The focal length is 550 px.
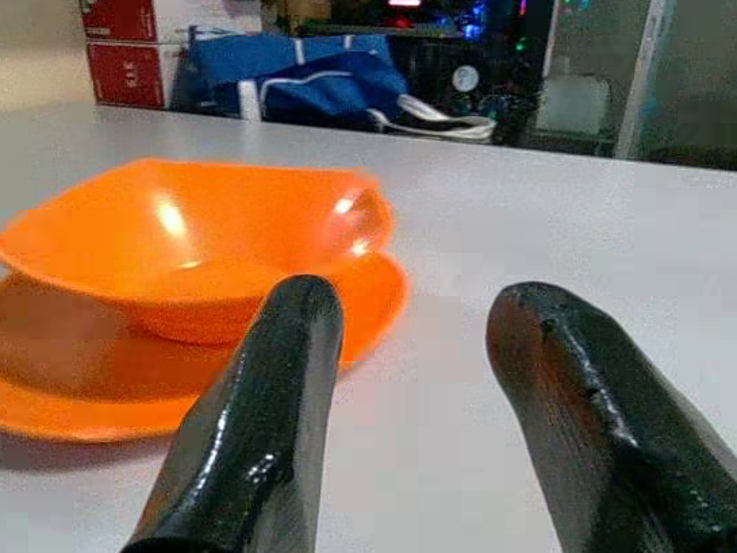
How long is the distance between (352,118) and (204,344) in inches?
25.47

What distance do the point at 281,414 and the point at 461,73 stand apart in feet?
3.398

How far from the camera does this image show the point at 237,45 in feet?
2.724

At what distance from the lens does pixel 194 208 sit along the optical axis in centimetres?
34.1

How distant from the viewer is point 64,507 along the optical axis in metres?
0.179

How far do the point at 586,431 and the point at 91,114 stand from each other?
912 millimetres

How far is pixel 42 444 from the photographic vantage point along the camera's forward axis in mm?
204

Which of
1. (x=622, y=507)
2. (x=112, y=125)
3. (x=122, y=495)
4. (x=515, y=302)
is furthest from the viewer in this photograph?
(x=112, y=125)

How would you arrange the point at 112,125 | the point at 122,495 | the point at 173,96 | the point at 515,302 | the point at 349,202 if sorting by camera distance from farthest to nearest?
the point at 173,96, the point at 112,125, the point at 349,202, the point at 122,495, the point at 515,302

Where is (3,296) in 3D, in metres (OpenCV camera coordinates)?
(-0.186, 0.010, 0.281)

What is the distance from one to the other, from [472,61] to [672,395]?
3.373ft

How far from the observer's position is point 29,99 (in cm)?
86.3

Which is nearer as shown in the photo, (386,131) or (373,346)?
(373,346)

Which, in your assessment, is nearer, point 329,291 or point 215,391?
point 215,391

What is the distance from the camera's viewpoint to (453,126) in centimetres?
83.1

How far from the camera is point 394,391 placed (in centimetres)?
25.5

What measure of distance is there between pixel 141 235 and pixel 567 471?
0.299 meters

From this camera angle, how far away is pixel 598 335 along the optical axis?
7.5cm

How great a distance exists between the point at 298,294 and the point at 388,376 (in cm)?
18.2

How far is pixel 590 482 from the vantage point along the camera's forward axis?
0.221 ft

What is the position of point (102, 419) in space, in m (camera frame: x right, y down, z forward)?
(-0.102, 0.055, 0.211)

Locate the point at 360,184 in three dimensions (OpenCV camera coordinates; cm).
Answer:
(-0.5, -5.5, 33.3)

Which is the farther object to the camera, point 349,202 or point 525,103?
point 525,103
